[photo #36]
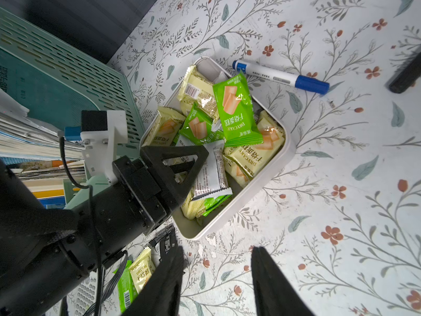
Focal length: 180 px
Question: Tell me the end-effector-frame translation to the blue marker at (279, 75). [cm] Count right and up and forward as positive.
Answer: 8.1, 7.0, 20.1

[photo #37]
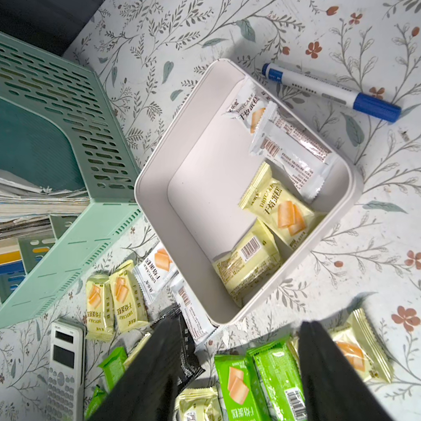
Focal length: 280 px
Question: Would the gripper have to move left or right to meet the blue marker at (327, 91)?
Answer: right

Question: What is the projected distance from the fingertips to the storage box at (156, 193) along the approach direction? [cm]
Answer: 24.9

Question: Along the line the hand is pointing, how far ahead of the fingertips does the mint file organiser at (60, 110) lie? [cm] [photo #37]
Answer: 30.4

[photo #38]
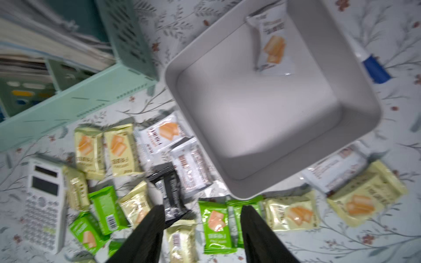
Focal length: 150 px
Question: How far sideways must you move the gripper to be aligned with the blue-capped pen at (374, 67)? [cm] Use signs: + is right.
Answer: 21.2

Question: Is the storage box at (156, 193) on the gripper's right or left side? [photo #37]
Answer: left

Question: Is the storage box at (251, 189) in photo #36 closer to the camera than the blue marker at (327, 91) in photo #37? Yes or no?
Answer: Yes

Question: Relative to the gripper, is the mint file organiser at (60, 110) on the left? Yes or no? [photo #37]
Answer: Yes

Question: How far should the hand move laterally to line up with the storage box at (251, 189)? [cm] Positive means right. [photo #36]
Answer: 3.8

